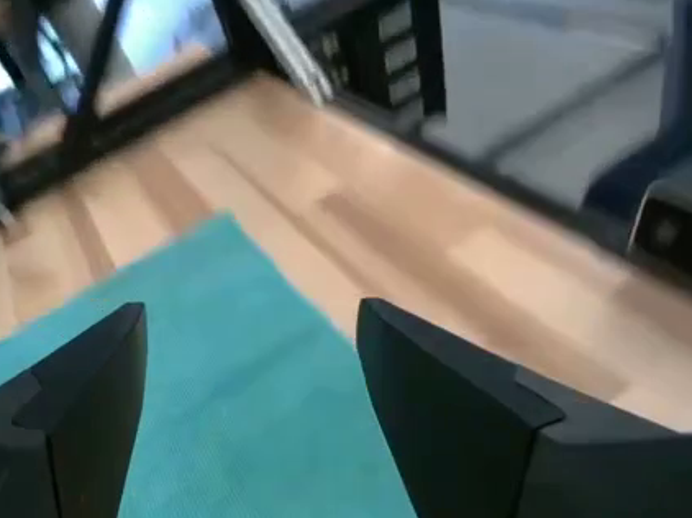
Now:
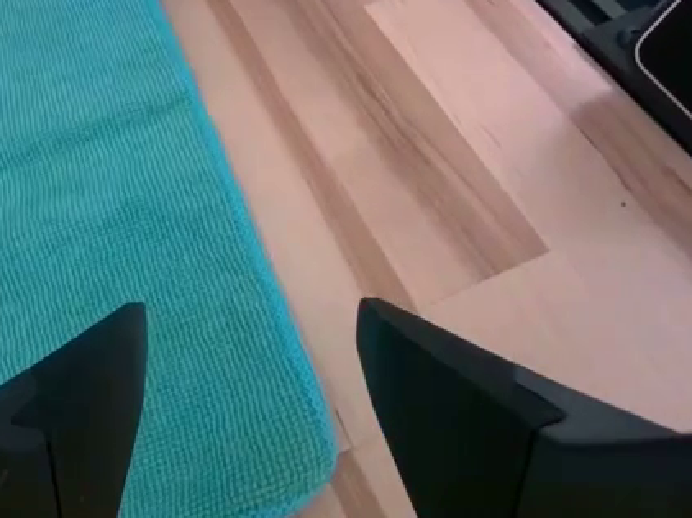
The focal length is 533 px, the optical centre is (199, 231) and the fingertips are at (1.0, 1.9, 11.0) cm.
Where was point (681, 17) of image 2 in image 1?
[647, 224]
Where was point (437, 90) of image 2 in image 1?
[511, 295]
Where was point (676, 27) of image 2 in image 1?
[647, 229]
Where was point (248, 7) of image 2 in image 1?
[359, 259]
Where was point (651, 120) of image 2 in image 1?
[670, 289]
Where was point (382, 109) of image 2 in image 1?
[480, 310]
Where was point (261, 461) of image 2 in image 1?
out of view
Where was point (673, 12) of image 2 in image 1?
[640, 220]
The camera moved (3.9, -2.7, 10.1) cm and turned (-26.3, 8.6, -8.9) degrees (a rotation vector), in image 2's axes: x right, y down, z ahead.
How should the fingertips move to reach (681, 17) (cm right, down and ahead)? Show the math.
In image 1: (647, 224)
Lens distortion: small
Corrected for the turn = (647, 224) rotated by (26.3, -8.6, 8.9) degrees = (569, 42)
Disparity in x = 569 - 681 = -112 px
Pixels from centre = 569 - 199 = 370 px
Depth = (focal length · move right - pixels from centre · move ahead) / disparity = (533 · 3.9 - 370 · 10.1) / (-112) = (2078.7 - 3737) / (-112) = -1658.3 / (-112) = 14.8 cm
Right of the camera = (x - centre x) · depth / focal length = (681 - 199) · 14.8 / 533 = 13.4 cm
Down from the camera = (y - centre y) · depth / focal length = (17 - 231) · 14.8 / 533 = -5.9 cm
From the fingertips = (right, down, depth) - fingertips = (13.4, -5.9, 14.8) - (1.0, 1.9, 11.0) = (12.4, -7.8, 3.8) cm
If I closed now, would that point be between the fingertips? no
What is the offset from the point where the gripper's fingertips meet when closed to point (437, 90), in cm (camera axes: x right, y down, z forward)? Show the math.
In image 1: (511, 295)
Lens distortion: small, but the shift is too small to rely on once the turn is undone
Depth ≈ 18.9 cm
Right of the camera = (x - centre x) · depth / focal length = (437 - 199) · 18.9 / 533 = 8.4 cm
Down from the camera = (y - centre y) · depth / focal length = (90 - 231) · 18.9 / 533 = -5.0 cm
From the fingertips = (right, down, depth) - fingertips = (8.4, -5.0, 18.9) - (1.0, 1.9, 11.0) = (7.4, -6.9, 7.9) cm
If I closed now, would that point be between the fingertips? no
